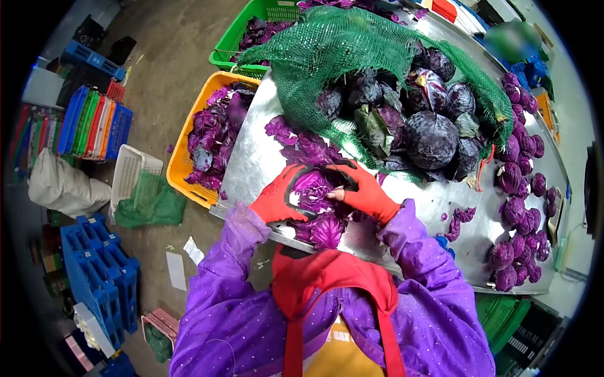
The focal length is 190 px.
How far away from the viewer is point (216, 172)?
2.755 feet

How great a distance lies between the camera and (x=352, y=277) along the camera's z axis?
0.838 feet

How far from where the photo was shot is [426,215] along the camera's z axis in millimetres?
494

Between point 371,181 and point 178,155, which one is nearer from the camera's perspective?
point 371,181

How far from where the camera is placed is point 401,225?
0.31 meters

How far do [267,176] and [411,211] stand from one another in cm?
36.7

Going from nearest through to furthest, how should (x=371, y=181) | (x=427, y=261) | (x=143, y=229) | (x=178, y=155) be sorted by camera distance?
(x=427, y=261)
(x=371, y=181)
(x=178, y=155)
(x=143, y=229)

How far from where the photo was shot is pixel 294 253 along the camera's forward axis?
1.687ft

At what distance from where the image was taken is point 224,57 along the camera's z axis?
0.70 metres

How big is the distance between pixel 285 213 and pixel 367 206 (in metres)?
0.16

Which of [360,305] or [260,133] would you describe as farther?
[260,133]

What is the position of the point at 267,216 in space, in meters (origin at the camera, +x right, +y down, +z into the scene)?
(-0.072, 0.051, 0.372)

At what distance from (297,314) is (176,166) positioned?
86.4cm

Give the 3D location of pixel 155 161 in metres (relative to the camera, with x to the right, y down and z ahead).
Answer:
(-1.133, -0.216, 1.153)

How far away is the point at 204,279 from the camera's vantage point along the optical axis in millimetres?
278

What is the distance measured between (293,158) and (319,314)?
0.36 metres

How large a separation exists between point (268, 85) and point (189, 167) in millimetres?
615

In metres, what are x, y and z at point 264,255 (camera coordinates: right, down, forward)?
(-0.268, 0.445, 1.250)

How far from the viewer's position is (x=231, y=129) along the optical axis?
2.469ft

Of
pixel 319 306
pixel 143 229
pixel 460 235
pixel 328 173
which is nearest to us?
pixel 319 306

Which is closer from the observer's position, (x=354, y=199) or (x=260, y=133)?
(x=354, y=199)

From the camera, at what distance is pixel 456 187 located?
48.0cm

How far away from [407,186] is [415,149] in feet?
0.47
